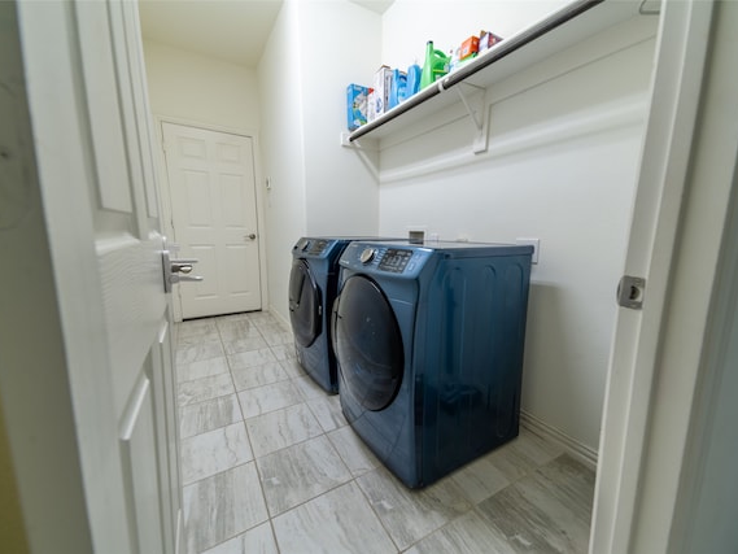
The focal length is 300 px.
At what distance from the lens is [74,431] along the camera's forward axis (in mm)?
238

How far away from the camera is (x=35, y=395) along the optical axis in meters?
0.22

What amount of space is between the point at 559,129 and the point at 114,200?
61.7 inches

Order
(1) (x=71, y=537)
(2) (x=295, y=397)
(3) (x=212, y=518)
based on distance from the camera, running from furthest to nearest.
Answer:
(2) (x=295, y=397) > (3) (x=212, y=518) > (1) (x=71, y=537)

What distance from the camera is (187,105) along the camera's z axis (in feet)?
10.2

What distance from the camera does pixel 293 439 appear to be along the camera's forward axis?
4.97 feet

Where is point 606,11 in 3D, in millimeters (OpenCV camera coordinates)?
(816, -911, 1003)

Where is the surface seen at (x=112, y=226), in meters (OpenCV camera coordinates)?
(-0.32, -0.06, 0.40)

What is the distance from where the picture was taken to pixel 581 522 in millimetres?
1039

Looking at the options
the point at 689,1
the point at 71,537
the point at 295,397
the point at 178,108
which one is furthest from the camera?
the point at 178,108

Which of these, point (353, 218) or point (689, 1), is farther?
point (353, 218)

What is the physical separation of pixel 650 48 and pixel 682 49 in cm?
93

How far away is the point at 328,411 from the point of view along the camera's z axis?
1724 millimetres

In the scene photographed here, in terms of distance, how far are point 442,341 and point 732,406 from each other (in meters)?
0.72

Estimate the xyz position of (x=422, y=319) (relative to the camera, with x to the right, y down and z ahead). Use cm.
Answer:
(19, 15, 106)

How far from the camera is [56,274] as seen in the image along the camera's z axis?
222mm

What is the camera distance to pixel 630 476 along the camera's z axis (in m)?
0.51

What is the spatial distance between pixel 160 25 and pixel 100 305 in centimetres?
354

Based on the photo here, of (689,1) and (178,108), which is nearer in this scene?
(689,1)

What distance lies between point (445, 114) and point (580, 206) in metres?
1.01

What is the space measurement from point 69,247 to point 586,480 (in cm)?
171

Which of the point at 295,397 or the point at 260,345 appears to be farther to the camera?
the point at 260,345

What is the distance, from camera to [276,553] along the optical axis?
991mm
